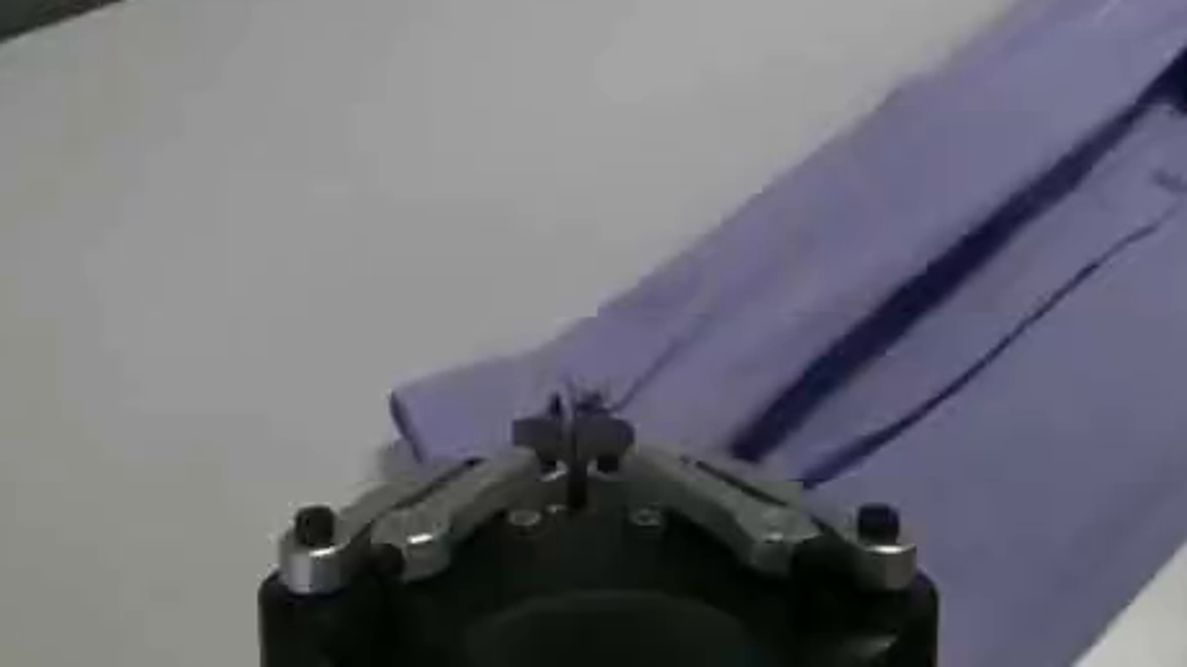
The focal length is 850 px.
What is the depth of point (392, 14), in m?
0.51
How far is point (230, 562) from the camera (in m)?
0.27
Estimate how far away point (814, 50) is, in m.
0.43
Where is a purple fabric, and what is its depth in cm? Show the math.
Pixel: (997, 328)
Edges: (870, 116), (1167, 552)
Size in the image = √((1167 - 870)² + (552 - 116)²) = 528 px
Physical size ≈ 18.5 cm
Distance from the camera = focal length × physical size / size in the image = 850 × 18.5 / 528 = 29.8 cm
